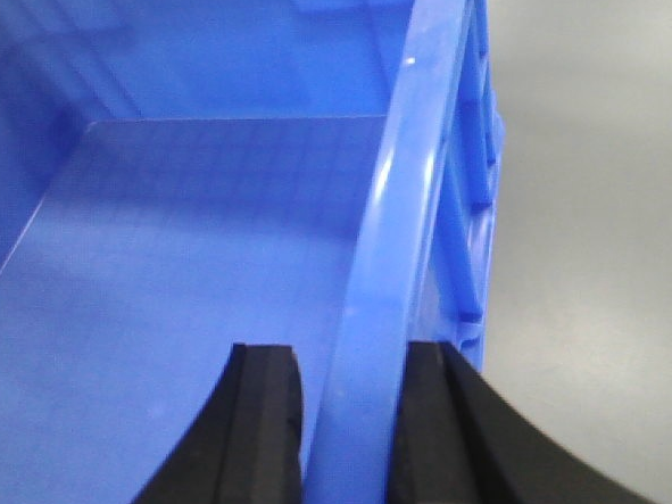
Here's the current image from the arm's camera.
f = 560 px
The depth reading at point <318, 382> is thirty-seven centimetres.
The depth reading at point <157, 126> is forty centimetres.
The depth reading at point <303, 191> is thirty-four centimetres.
